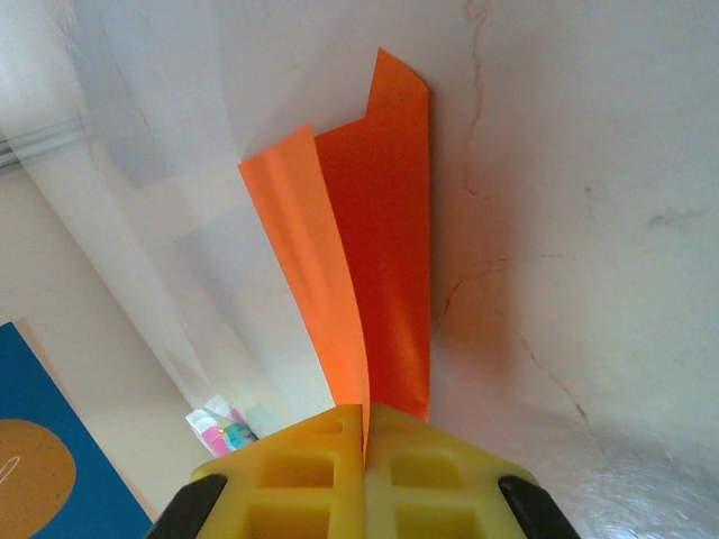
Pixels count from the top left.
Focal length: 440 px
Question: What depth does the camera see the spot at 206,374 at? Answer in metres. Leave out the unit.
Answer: 0.404

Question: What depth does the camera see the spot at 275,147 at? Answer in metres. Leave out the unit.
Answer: 0.118

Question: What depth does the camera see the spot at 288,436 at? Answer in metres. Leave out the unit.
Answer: 0.076

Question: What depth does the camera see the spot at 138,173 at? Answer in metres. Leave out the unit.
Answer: 0.230

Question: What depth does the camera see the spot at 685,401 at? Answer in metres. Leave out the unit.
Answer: 0.070

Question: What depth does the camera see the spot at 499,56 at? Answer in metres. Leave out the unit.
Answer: 0.064

